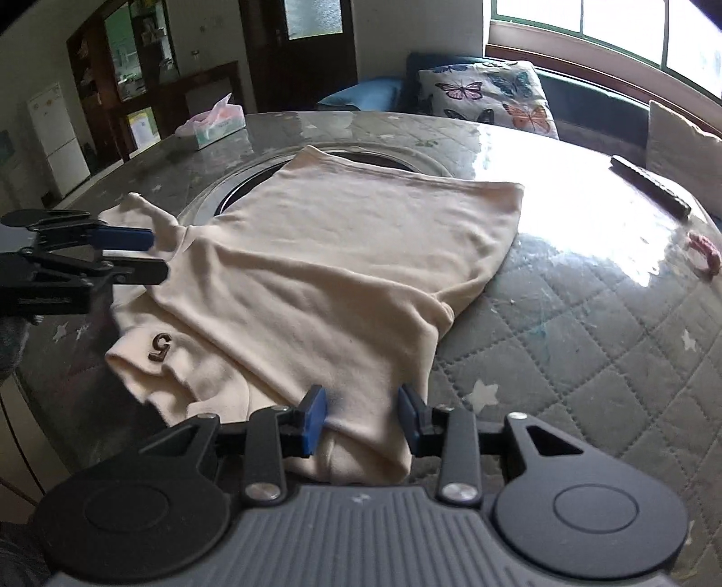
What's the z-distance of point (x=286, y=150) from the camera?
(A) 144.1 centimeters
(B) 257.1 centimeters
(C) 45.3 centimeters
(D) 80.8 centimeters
(C)
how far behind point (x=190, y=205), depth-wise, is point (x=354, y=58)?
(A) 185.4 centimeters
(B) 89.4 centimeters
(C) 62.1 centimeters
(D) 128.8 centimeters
(D)
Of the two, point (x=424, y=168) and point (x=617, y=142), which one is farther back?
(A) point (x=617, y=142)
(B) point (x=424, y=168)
(A)
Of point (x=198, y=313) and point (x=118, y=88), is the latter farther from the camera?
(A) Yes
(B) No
(A)
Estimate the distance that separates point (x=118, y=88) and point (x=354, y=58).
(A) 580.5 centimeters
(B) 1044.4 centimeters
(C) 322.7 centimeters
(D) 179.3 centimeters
(C)
